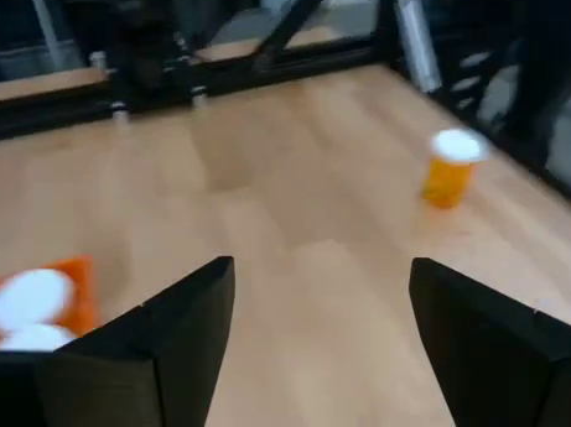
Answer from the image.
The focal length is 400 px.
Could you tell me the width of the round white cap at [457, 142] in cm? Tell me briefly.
About 4.9 cm.
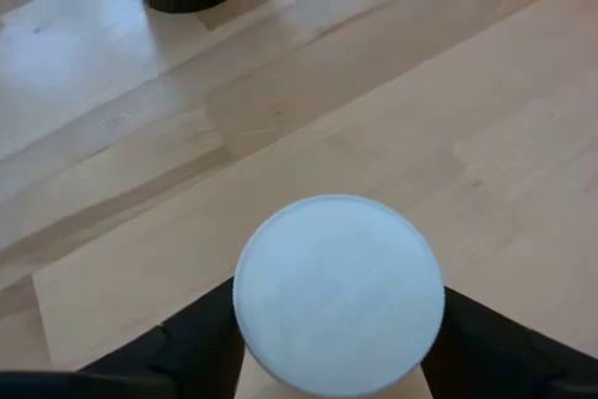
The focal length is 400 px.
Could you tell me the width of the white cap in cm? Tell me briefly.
About 4.2 cm.
